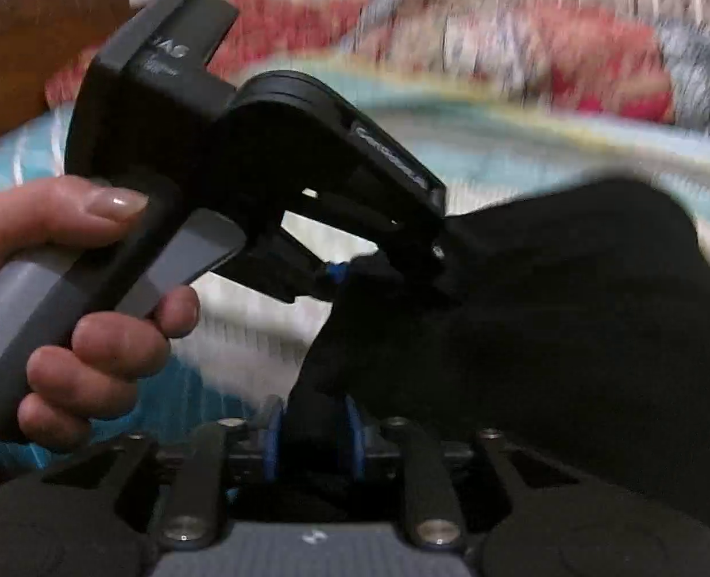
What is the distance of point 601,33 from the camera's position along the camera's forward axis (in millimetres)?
507

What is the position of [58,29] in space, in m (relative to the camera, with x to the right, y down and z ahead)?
(-0.757, -0.704, 0.773)

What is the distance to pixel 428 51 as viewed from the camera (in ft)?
2.013

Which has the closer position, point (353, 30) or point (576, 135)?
point (576, 135)

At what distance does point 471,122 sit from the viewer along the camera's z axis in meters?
0.567

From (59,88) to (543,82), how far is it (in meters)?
1.034

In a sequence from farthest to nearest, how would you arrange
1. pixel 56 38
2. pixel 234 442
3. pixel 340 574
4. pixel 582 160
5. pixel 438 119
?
pixel 56 38
pixel 438 119
pixel 582 160
pixel 234 442
pixel 340 574

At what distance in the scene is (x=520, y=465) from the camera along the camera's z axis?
0.253ft

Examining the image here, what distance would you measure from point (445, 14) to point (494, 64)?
31.4 centimetres

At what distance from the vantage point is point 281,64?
76.1 centimetres

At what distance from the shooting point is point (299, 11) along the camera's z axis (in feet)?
3.088

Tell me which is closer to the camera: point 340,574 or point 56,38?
point 340,574

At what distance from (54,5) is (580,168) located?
1244 mm

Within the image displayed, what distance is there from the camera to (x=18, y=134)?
0.677m

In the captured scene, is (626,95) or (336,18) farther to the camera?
(336,18)

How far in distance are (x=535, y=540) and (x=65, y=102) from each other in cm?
112.0

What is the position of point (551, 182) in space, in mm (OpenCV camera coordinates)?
(211, -113, 416)

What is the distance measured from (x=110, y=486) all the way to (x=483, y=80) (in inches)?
26.44

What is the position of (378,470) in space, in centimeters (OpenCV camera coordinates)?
(0.6, 3.9, 8.5)

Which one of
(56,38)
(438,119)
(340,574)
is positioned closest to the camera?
(340,574)

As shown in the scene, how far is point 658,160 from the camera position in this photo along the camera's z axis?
0.431m

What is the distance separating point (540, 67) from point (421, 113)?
0.203 metres

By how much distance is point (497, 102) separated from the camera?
569 mm
